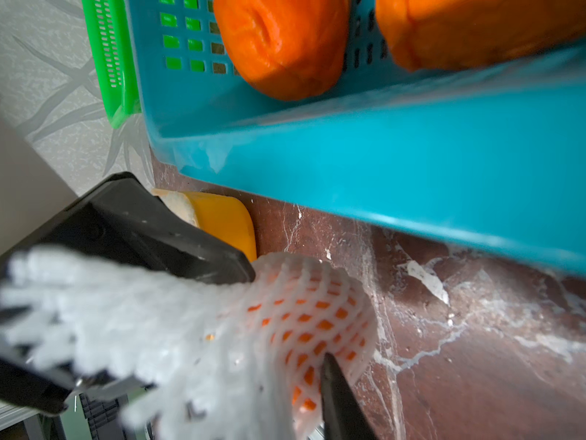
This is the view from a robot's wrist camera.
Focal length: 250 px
Query: Are my fingertips within 41 millimetres of the blue basket near [484, 184]?
Result: Nope
Query: How far forward along the tool axis does the orange near [284, 39] sit relative to the gripper's fingertips? Tell me briefly.
Result: 74 millimetres from the fingertips.
Query: In the wrist cam view, is the orange near [284, 39] up or down from where the gripper points, and by how much? Tell me briefly.
Result: It's 107 millimetres up.
Query: Quick one: lateral offset from the jaws to the orange near [284, 39]? Tell me briefly.
Result: Best guess: 4 millimetres left.
